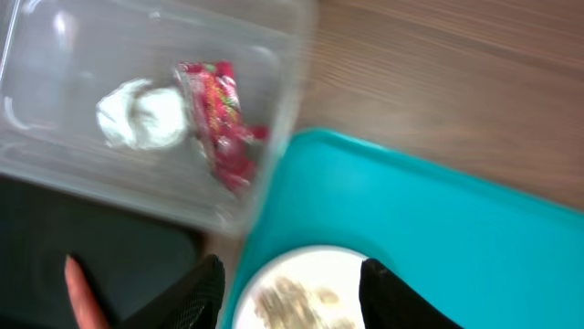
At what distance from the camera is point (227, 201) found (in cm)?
31.6

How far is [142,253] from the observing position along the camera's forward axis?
31.9 cm

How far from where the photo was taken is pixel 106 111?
0.262 m

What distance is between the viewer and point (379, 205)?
31.5 cm

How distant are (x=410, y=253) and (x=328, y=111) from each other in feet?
0.575

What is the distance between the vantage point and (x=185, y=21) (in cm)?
30.9

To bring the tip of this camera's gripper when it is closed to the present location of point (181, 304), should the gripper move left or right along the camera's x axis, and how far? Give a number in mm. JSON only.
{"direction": "left", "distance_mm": 23}

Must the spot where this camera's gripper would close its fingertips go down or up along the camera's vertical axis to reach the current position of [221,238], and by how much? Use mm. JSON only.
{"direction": "down", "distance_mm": 45}

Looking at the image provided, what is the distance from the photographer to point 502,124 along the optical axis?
31.6 centimetres

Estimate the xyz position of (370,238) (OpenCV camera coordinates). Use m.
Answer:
(0.083, 0.078, 0.316)

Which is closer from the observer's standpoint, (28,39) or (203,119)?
(203,119)

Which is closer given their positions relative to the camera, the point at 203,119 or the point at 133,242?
the point at 203,119

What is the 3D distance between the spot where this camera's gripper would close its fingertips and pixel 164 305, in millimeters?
42

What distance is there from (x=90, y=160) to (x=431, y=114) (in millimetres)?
370

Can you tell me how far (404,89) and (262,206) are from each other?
0.644 ft

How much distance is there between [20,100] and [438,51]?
45.2 cm

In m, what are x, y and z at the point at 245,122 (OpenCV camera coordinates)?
(-0.051, -0.046, 0.314)

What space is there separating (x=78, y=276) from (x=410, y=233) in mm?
357

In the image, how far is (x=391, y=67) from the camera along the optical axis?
1.034ft

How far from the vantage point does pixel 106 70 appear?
315 mm

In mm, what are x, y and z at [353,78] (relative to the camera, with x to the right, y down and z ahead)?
(65, -93, 316)

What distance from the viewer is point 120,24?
31.2cm

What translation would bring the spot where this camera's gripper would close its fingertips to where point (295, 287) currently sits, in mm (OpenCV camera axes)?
(3, 93, 211)

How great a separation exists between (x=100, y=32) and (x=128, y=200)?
7.16 inches
